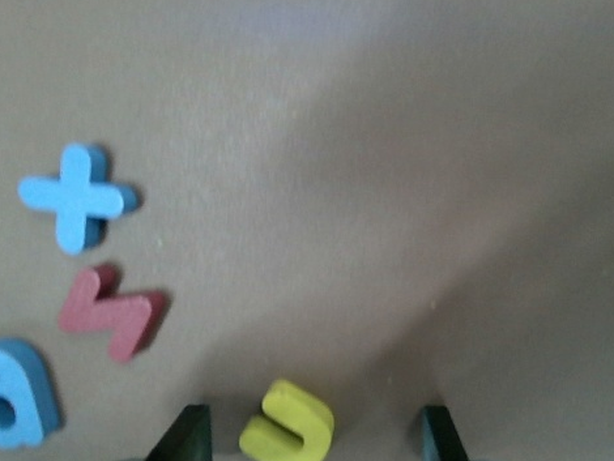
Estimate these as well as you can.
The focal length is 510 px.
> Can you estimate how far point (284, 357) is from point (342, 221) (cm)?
Roughly 4.5 cm in a straight line.
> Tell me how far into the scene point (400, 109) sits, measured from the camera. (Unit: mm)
Maybe 135 mm.
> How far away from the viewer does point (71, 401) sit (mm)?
Roughly 167 mm from the viewpoint.
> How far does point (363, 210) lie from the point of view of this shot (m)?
Depth: 0.141 m.
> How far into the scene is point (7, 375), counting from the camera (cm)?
It's roughly 16.0 cm from the lens.
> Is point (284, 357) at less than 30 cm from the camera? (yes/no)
yes
